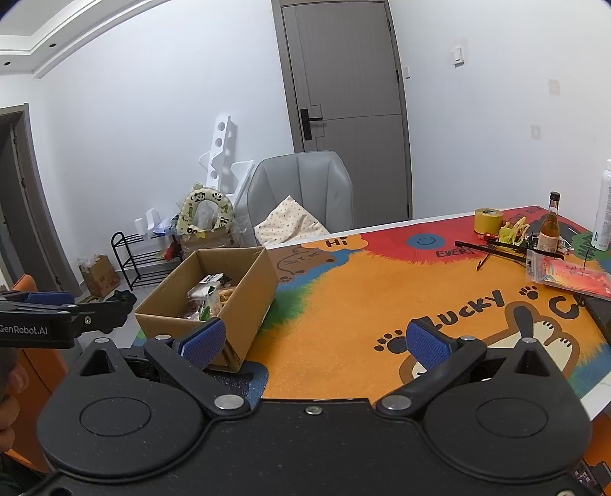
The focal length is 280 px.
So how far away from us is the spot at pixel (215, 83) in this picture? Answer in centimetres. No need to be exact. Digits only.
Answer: 174
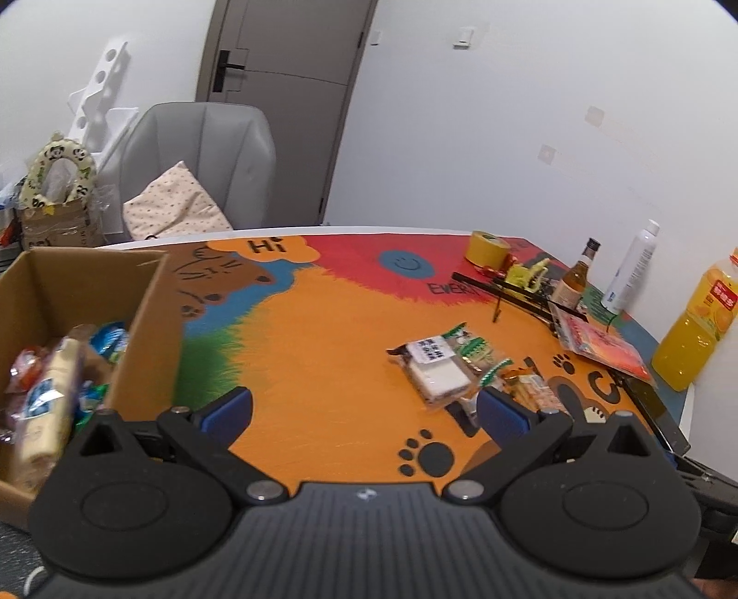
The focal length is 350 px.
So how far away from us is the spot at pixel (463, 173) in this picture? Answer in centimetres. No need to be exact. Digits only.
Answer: 115
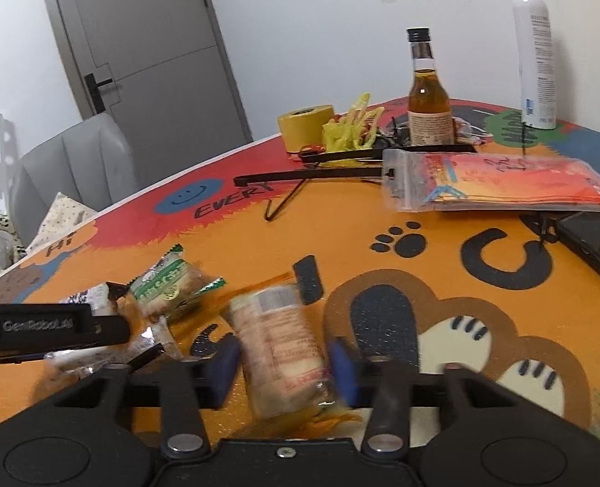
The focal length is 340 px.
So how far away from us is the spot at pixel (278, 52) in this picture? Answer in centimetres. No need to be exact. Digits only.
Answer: 124
